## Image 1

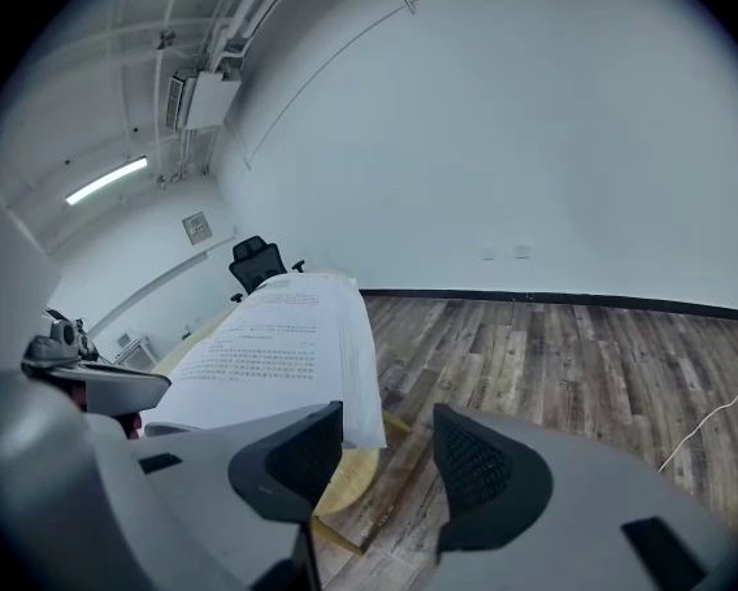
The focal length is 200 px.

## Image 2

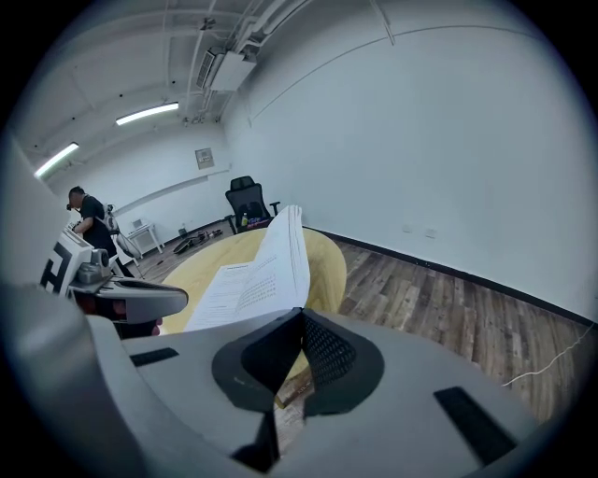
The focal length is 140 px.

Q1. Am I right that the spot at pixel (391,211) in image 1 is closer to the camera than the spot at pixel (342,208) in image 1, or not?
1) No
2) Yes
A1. 2) Yes

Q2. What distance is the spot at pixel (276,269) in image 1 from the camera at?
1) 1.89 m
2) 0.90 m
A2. 1) 1.89 m

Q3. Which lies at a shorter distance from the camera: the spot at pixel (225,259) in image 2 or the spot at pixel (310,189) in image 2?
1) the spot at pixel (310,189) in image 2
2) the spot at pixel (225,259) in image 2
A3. 2) the spot at pixel (225,259) in image 2

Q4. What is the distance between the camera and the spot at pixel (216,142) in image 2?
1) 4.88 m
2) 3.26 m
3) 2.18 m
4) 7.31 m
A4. 2) 3.26 m

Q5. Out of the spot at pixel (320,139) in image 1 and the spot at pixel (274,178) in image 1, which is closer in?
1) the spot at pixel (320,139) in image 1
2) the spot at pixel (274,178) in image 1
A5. 1) the spot at pixel (320,139) in image 1

